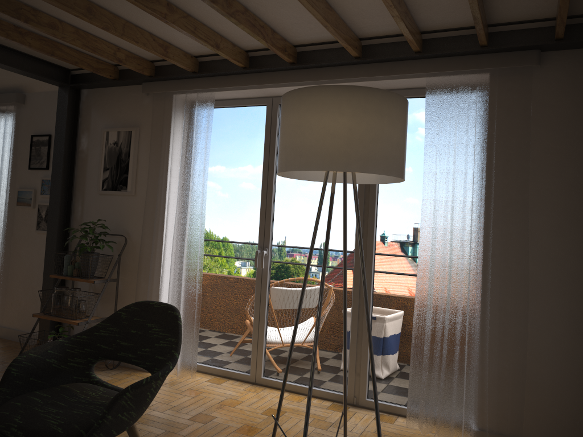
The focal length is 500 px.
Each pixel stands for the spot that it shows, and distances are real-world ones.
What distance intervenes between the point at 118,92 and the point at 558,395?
3960mm

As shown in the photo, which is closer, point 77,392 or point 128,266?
point 77,392

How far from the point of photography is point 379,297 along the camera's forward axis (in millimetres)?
3541

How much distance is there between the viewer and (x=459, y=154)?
309cm

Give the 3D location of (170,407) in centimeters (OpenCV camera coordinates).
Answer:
(-80, 139, 333)

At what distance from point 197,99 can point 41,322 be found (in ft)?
7.78

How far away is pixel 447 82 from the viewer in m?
3.17

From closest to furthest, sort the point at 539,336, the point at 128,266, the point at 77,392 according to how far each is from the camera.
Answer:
the point at 77,392 < the point at 539,336 < the point at 128,266

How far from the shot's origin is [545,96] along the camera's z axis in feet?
9.75

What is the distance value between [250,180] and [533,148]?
206cm

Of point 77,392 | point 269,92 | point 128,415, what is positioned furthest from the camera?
point 269,92

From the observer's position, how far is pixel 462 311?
307 cm

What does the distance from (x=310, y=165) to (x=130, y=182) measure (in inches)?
118

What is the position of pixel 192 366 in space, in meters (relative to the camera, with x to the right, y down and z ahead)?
(-0.75, 1.28, 3.82)

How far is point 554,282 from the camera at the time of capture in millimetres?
2885

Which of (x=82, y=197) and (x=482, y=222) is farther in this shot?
(x=82, y=197)

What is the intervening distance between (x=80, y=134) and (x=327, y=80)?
240 centimetres

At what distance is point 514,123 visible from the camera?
3.01m

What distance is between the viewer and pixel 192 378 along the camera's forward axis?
3.80 metres

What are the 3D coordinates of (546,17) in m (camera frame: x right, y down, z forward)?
(1.43, -1.01, 2.83)

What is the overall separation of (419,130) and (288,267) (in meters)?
1.39

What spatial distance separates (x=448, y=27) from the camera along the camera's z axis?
3045mm

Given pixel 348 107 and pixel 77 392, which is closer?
pixel 348 107
